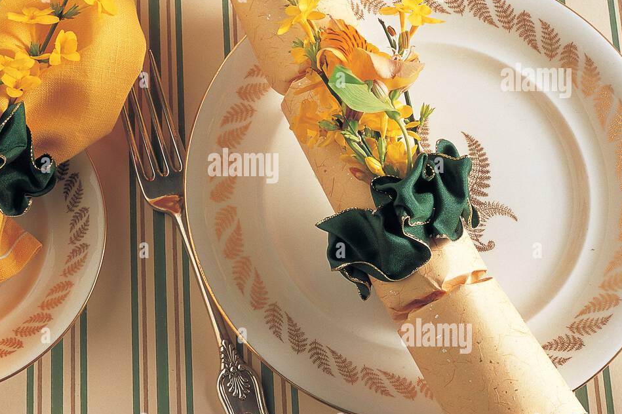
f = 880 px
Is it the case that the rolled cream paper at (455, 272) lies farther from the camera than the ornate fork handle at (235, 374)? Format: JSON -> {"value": false}
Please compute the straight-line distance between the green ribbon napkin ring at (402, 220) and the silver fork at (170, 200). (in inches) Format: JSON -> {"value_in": 6.2}
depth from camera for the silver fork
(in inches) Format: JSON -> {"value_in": 20.1}
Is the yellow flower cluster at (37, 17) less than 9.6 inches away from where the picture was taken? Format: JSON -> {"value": false}
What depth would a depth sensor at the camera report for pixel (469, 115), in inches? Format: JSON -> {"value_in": 20.0}
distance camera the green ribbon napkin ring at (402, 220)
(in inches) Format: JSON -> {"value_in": 15.9}
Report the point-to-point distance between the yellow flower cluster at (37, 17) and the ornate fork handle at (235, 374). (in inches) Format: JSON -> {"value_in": 8.8}
